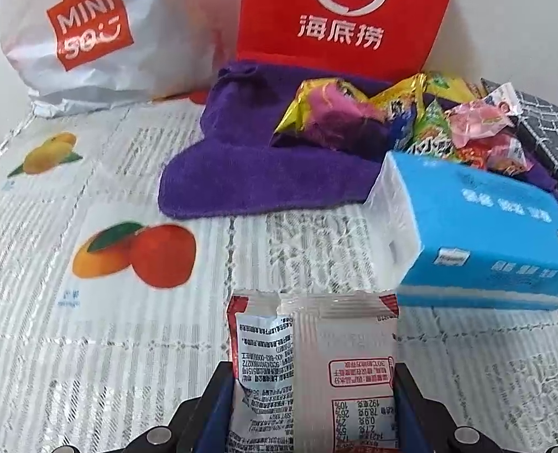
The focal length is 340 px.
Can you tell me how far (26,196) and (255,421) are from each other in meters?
0.27

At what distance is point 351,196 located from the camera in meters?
0.24

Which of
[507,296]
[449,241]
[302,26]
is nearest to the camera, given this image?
[449,241]

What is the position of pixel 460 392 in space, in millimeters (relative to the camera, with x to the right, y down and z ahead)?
(99, 88, 149)

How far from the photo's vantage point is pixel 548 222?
6.95 inches

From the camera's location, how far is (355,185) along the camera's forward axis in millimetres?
236

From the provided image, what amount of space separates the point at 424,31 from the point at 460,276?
1.036 ft

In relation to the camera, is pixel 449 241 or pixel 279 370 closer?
pixel 279 370

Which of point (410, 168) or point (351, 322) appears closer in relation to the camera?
point (351, 322)

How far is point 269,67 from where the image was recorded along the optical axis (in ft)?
1.20

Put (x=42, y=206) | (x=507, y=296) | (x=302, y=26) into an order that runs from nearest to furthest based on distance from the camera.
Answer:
(x=507, y=296), (x=42, y=206), (x=302, y=26)

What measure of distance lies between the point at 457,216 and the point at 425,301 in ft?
0.18

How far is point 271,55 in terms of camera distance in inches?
14.36

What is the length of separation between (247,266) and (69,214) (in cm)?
14.3

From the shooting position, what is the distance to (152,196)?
238 millimetres

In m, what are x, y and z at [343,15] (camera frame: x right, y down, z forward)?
(0.064, -0.243, 0.326)

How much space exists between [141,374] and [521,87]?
27.44 inches

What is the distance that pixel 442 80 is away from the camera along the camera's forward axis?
0.40 metres

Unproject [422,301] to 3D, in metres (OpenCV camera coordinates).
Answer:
(0.084, 0.043, 0.183)

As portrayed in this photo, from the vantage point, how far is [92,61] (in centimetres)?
29.4

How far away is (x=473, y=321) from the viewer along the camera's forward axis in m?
0.18

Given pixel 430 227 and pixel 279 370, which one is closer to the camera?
pixel 279 370

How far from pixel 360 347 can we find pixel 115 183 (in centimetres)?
22.3
